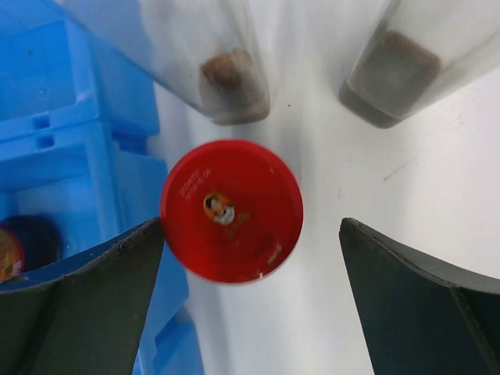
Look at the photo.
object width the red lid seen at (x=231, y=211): 6.4 centimeters
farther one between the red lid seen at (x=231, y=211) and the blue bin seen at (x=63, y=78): The blue bin
